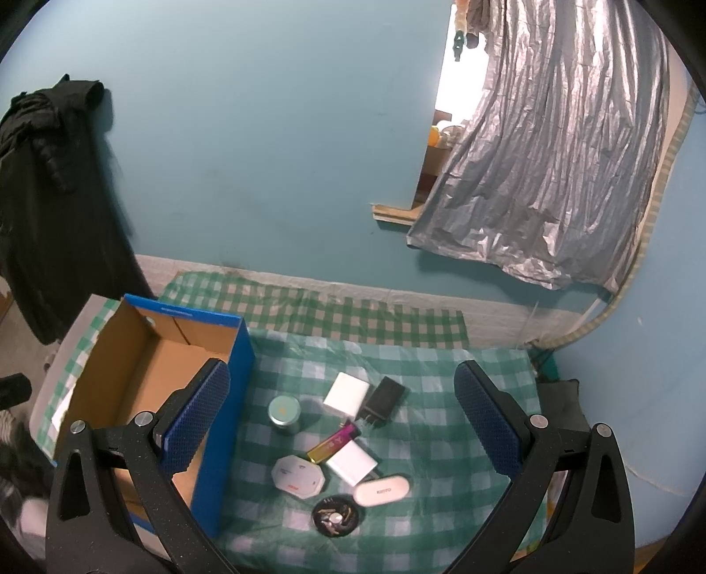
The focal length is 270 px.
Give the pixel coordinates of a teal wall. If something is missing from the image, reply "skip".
[265, 155]
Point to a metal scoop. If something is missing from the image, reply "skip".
skip
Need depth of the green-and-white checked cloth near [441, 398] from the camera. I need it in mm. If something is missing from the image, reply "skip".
393
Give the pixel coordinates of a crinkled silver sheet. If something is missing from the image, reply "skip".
[543, 168]
